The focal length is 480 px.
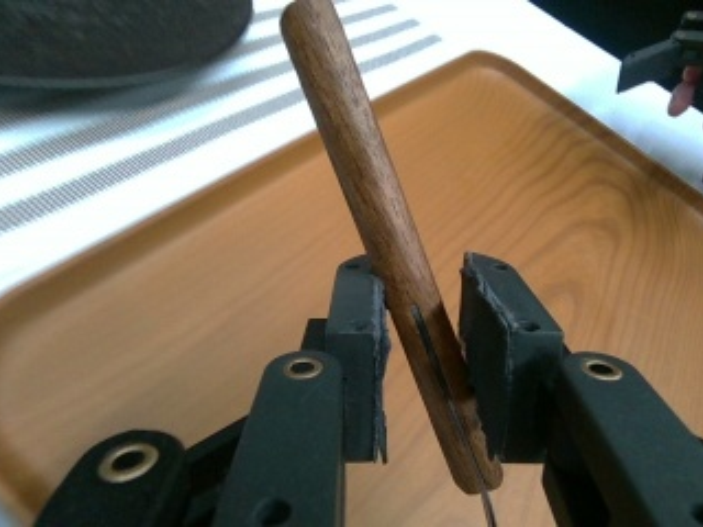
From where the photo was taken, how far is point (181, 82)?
0.240 meters

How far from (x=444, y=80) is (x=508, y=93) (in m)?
0.057

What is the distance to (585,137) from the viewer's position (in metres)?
0.341

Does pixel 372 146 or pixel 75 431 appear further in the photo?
pixel 75 431

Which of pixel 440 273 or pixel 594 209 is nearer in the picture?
pixel 440 273

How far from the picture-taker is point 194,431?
142 mm

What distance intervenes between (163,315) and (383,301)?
100 millimetres

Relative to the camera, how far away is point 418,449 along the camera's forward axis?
159 millimetres

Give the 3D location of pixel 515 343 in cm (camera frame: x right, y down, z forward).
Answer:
(2.6, 1.3, 7.4)

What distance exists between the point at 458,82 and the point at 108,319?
268mm

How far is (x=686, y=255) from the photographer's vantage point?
28.7 centimetres

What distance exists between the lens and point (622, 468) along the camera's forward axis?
0.163ft

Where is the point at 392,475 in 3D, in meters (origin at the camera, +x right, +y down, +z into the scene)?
(0.013, 0.068, 0.151)

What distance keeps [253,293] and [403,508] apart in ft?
0.289

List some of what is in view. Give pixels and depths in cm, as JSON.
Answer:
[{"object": "handle", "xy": [376, 207], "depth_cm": 8.9}]

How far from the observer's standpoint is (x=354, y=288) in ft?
0.296

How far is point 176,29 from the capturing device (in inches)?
9.61

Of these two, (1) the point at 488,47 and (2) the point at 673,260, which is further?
(1) the point at 488,47
